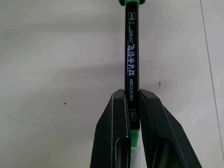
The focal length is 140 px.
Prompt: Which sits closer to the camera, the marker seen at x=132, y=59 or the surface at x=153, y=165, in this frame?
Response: The surface at x=153, y=165, by the look of it.

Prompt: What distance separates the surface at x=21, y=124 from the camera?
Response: Its depth is about 13.9 centimeters.

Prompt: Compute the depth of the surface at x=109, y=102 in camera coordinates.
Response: I'd estimate 7.6 centimeters.

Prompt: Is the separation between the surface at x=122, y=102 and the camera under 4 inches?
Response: Yep

